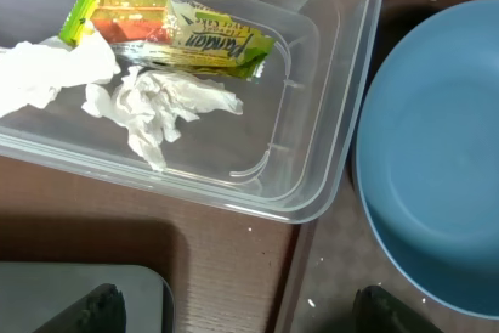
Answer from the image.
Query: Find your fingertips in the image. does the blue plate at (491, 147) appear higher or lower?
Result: Higher.
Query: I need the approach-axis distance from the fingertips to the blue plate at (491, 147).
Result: Approx. 8.0 inches.
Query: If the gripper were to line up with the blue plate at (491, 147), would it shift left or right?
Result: Right.
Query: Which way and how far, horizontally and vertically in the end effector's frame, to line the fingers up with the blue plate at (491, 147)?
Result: Right 7.5 inches, down 1.8 inches.
